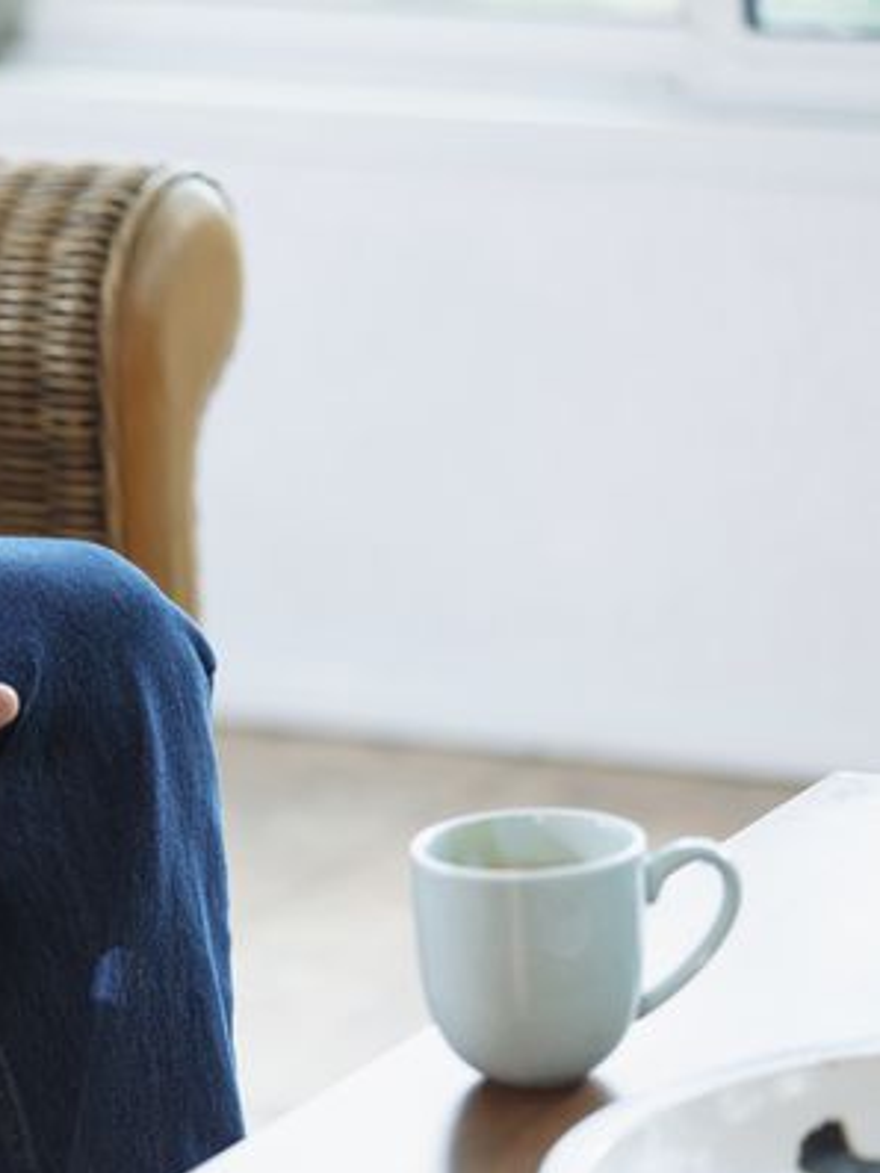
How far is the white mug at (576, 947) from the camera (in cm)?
259.2
